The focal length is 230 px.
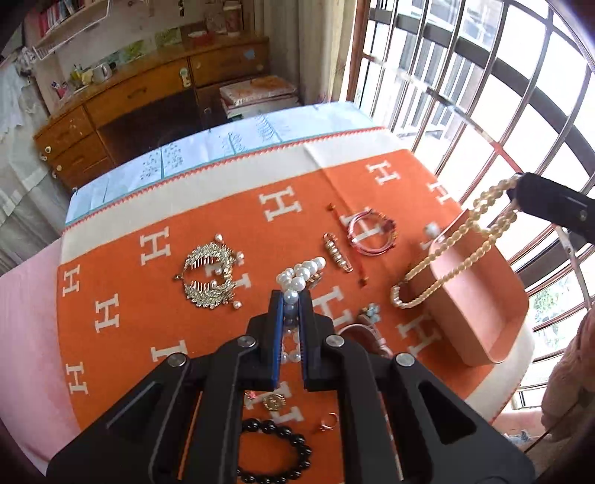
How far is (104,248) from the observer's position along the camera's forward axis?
25.1cm

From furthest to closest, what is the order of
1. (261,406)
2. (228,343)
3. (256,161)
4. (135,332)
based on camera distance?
(256,161), (135,332), (261,406), (228,343)

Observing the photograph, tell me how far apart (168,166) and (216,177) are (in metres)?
0.106

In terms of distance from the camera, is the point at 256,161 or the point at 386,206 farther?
the point at 256,161

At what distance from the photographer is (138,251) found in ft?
0.826

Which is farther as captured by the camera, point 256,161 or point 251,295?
point 256,161

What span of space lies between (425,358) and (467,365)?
70 mm

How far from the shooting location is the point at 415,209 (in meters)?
0.296

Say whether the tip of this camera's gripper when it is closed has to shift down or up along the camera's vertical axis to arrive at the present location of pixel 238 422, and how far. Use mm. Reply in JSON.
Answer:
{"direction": "down", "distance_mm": 19}

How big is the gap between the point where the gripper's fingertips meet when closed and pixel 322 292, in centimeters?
11.2

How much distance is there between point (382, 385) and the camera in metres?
0.064

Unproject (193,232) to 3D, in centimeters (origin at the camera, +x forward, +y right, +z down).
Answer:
(26.9, -12.2, -0.1)

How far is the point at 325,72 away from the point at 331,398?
28.18 inches

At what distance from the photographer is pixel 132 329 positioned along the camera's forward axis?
0.199 m

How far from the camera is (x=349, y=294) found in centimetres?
23.3

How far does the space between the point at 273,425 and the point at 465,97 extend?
0.752 metres

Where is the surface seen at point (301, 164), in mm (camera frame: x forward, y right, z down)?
(334, 14, -103)

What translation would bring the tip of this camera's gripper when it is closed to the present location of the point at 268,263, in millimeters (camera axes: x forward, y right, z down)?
(120, -25, -2)

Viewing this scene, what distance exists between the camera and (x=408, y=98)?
0.576 metres

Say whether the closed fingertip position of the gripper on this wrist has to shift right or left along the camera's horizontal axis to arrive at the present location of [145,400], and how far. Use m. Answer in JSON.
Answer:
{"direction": "left", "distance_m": 0.045}

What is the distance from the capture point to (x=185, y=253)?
0.253 m

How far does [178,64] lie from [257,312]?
96.6 centimetres

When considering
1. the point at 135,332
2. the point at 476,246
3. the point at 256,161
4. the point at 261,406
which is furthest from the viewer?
the point at 256,161

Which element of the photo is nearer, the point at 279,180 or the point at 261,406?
the point at 261,406

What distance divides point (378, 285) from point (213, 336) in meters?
0.185

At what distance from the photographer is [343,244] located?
26.4 cm

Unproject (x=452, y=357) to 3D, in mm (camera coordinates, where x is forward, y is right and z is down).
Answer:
(187, 188, 144)
